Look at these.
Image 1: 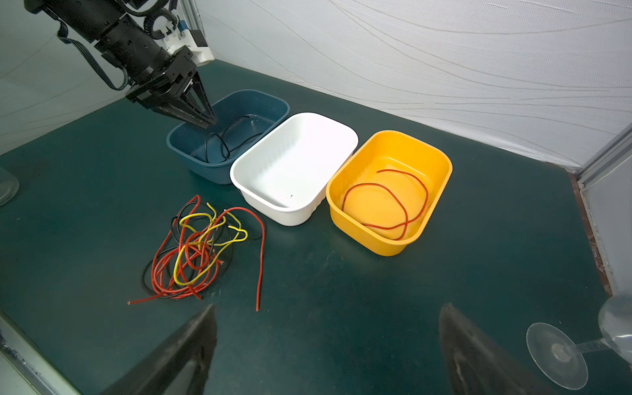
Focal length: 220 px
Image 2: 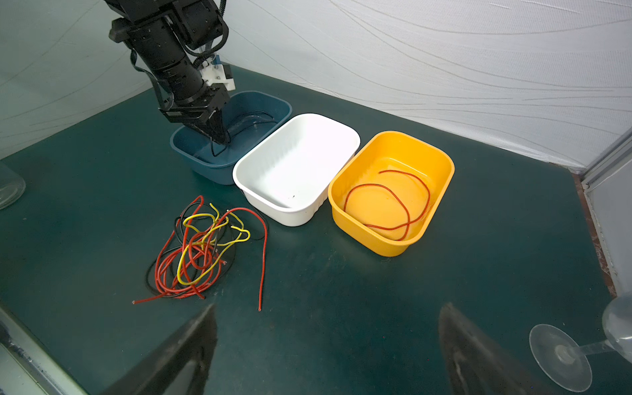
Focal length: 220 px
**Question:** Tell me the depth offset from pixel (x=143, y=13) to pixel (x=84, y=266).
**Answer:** 9.4 cm.

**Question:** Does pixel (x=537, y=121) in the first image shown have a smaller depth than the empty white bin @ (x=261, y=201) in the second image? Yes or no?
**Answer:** No.

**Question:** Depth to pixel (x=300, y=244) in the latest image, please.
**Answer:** 38.5 cm.

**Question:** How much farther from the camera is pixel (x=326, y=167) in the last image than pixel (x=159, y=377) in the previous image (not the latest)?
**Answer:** 42.2 cm.

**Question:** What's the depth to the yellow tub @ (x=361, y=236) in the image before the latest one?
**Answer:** 34.9 cm.

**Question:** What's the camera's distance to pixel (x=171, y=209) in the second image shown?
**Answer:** 43.0 cm.

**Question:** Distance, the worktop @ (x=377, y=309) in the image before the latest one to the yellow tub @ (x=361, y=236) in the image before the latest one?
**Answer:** 9.9 cm.

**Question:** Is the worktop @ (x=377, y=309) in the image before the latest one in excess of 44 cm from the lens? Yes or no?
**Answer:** No.

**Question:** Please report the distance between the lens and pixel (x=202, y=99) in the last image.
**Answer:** 37.5 cm.

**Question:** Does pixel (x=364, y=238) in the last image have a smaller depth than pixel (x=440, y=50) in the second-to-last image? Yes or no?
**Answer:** Yes.

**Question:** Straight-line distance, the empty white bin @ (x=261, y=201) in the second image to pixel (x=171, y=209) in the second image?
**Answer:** 19.2 cm.

